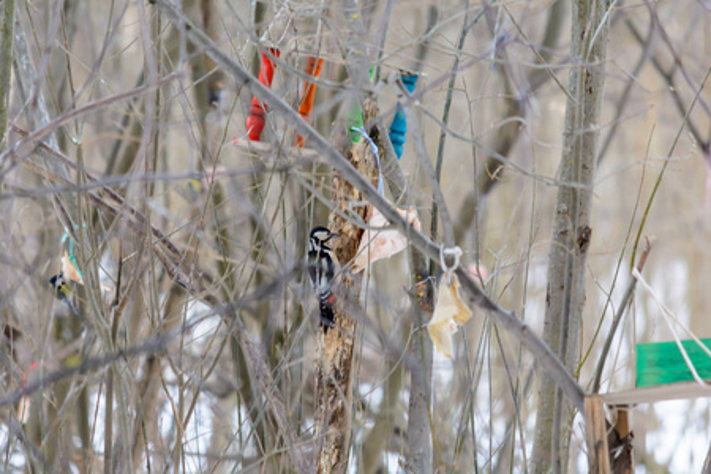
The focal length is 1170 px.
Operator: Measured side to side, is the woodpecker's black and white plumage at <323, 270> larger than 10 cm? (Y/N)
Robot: N
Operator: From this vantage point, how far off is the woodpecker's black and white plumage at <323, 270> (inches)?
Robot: about 102.6 in
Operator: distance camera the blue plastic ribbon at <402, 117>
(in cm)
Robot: about 279.0 cm
